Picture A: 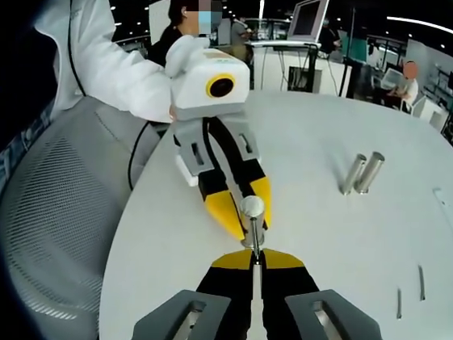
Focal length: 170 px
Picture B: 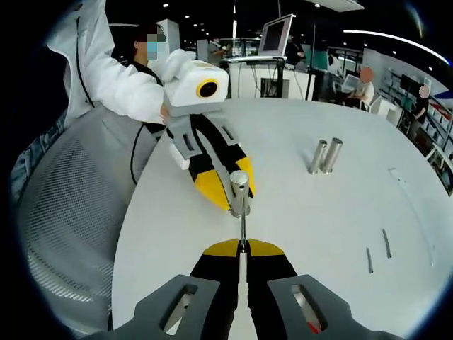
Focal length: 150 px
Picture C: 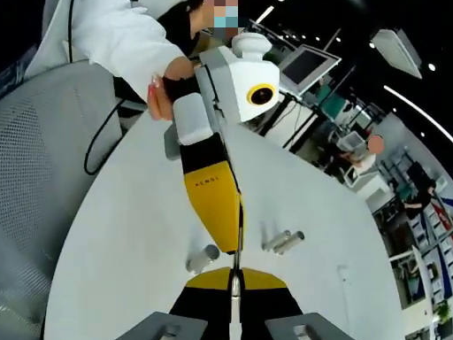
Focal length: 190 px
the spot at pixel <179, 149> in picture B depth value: 6.0 inches
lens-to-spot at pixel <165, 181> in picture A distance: 9.6 inches
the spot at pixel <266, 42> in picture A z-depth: 17.8 inches
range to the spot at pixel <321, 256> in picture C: 14.7 inches
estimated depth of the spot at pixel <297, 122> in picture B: 14.7 inches
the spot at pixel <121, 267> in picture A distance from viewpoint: 5.9 inches
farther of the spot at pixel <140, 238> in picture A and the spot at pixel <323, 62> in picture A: The spot at pixel <323, 62> in picture A
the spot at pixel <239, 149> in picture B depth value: 7.3 inches
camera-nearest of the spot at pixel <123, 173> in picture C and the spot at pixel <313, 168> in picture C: The spot at pixel <123, 173> in picture C
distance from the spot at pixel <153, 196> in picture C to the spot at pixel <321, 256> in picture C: 15.4 inches
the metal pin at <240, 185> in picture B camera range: 5.4 inches
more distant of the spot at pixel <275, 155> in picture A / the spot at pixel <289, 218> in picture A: The spot at pixel <275, 155> in picture A
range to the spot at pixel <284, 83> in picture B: 67.5 inches
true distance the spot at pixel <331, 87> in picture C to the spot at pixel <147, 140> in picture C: 70.2 inches
